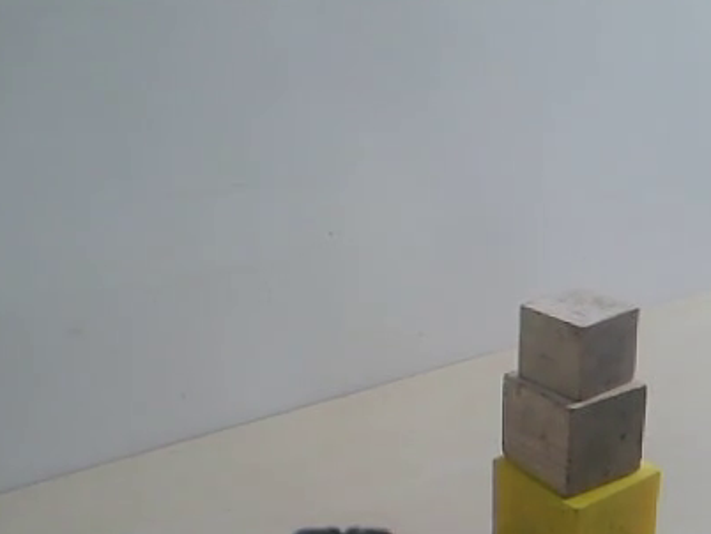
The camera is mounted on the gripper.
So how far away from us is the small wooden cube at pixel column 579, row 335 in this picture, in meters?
0.391
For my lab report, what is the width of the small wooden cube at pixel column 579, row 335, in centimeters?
5.3
